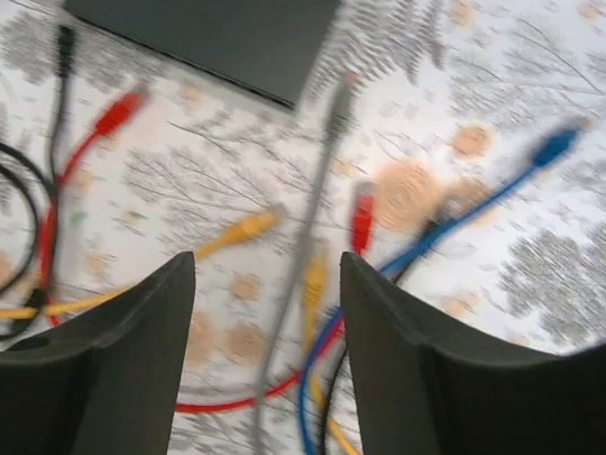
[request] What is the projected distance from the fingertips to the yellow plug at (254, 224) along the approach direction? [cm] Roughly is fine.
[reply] ~9 cm
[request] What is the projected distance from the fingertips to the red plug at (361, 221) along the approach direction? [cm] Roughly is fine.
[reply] ~9 cm
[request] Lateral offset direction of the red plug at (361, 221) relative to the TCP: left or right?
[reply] right
